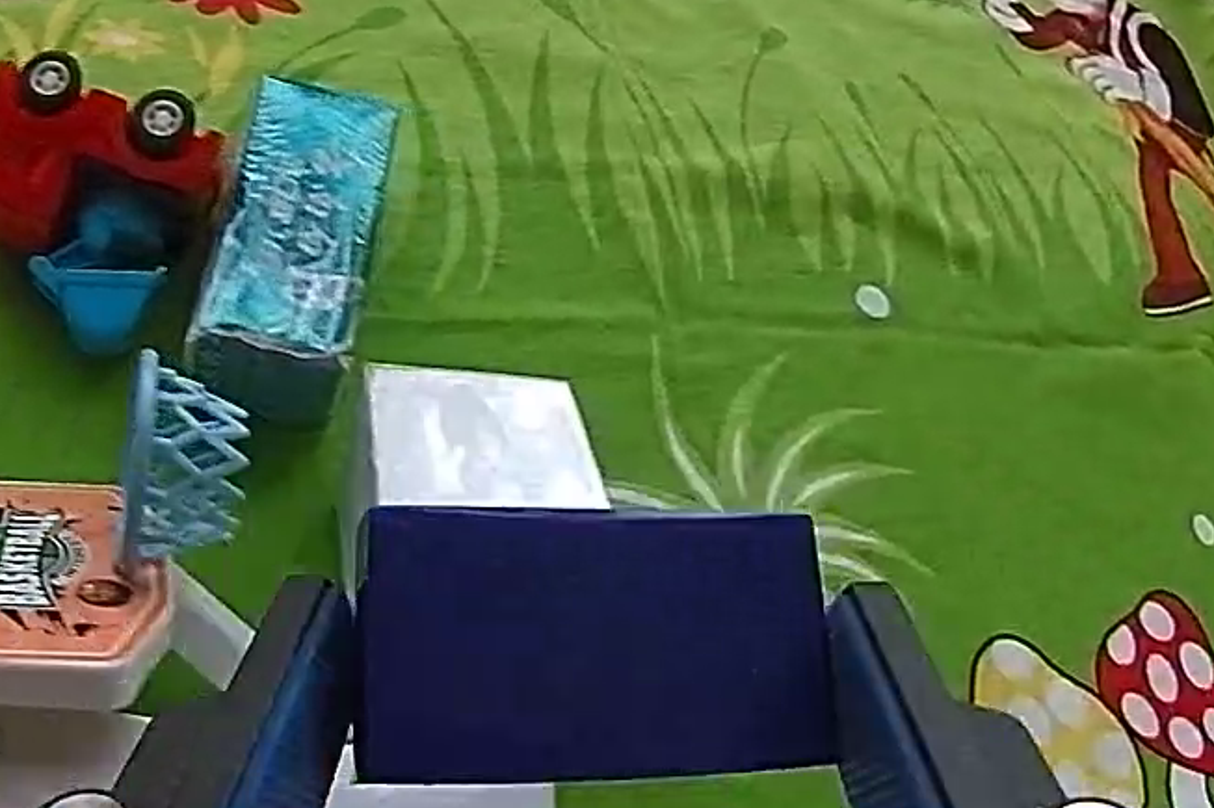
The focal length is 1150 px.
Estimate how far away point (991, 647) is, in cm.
24.6
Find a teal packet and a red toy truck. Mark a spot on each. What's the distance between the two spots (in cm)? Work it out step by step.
Teal packet: at (298, 247), depth ≈ 21.1 cm
Red toy truck: at (84, 155), depth ≈ 20.6 cm
Difference across the image ≈ 4.6 cm
Depth difference = 21.1 - 20.6 = 0.5 cm
Straight-line distance = √(difference across the image² + depth difference²) = √(4.6² + 0.5²) = 4.6 cm
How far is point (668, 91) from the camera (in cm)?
31.3
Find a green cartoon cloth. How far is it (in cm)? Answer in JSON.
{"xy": [698, 62], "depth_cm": 32.4}
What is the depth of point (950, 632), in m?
0.245
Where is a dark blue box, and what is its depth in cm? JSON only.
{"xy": [590, 641], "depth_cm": 10.8}
